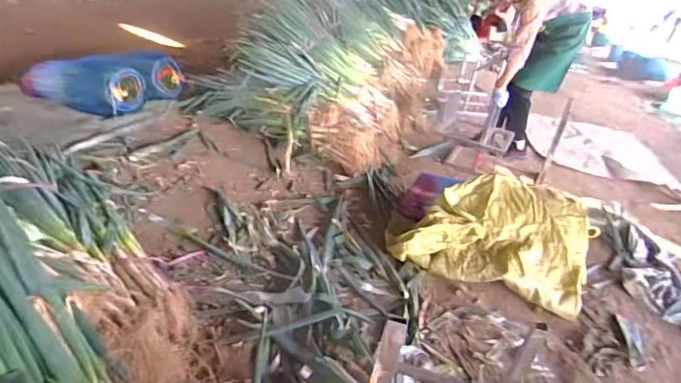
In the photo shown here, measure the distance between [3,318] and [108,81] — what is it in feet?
6.600

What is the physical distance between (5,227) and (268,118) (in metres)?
1.914

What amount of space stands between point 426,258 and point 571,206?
23.41 inches

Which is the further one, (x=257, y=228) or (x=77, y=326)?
(x=257, y=228)

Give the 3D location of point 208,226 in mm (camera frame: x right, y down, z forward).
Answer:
(-535, 141, 1713)

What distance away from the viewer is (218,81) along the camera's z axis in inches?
106.38

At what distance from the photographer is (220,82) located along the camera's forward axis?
2680 mm

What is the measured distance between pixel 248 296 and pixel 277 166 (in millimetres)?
1082

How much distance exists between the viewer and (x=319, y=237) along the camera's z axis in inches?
69.23

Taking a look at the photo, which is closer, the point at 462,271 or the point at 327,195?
the point at 462,271

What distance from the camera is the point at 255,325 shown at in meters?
1.286

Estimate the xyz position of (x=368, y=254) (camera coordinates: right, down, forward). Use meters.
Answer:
(0.113, 0.254, 1.700)

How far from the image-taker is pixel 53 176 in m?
1.429

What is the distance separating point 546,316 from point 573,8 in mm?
1755

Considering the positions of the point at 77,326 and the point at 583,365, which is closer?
the point at 77,326

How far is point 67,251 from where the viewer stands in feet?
3.611

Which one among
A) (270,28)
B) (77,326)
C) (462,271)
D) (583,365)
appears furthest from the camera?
(270,28)

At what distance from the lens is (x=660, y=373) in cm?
127.8

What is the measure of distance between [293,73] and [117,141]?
3.453 ft

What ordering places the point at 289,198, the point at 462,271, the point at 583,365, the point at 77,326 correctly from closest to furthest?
1. the point at 77,326
2. the point at 583,365
3. the point at 462,271
4. the point at 289,198

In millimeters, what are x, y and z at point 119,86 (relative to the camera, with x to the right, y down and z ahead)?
(-1284, -613, 2461)

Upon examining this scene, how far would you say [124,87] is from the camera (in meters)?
2.479

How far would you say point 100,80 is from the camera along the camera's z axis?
245.6 cm
